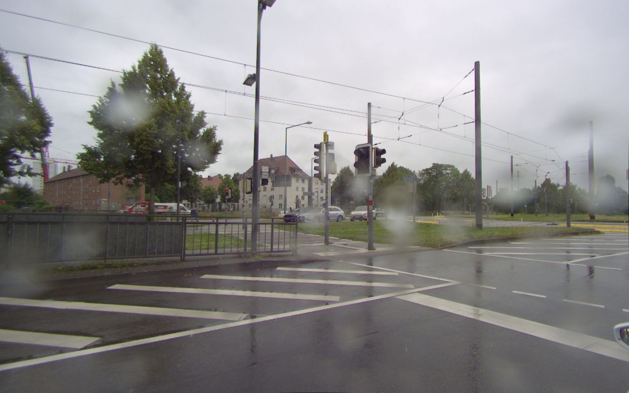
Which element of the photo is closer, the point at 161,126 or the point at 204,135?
the point at 161,126

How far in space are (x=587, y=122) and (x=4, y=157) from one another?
47.7 meters

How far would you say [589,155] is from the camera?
29.2 metres

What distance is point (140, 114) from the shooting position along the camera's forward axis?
86.1 ft

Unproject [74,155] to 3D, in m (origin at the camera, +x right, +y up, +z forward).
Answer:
(-18.83, 3.25, 25.05)

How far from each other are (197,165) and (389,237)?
22.2 meters

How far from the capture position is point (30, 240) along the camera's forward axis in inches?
227

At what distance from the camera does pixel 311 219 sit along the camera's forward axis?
23.6 m

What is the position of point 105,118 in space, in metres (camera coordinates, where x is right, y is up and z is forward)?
(-17.03, 6.23, 25.98)

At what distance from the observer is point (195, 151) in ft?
97.3

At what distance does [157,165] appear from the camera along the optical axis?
2919 centimetres

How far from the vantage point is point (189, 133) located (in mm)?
29088

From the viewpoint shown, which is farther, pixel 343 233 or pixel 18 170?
pixel 18 170

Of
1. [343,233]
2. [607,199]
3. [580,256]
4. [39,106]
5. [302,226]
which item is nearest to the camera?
[580,256]

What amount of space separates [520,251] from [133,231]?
10322 millimetres

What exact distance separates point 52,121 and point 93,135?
337cm

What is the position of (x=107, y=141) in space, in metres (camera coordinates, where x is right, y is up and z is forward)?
(-17.75, 4.62, 27.31)

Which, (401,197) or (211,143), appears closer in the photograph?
(211,143)

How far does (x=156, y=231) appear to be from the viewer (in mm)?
6851

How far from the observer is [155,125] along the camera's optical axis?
27.5 metres

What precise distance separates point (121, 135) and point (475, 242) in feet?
90.6

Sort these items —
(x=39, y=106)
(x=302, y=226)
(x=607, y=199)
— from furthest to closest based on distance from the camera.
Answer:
1. (x=607, y=199)
2. (x=39, y=106)
3. (x=302, y=226)

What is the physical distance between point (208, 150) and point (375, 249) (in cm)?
2372
